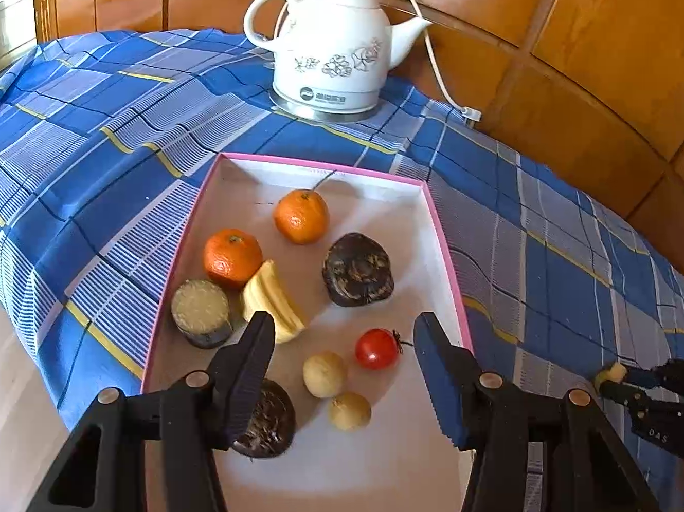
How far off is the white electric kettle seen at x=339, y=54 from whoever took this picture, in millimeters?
313mm
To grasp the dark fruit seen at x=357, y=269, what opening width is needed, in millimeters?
45mm
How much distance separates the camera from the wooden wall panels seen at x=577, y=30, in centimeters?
31.2cm
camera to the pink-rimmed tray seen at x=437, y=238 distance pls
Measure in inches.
9.5in
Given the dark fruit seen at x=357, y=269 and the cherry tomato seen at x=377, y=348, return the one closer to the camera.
the cherry tomato
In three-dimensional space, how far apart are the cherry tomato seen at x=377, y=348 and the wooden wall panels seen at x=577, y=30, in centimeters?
53.7cm
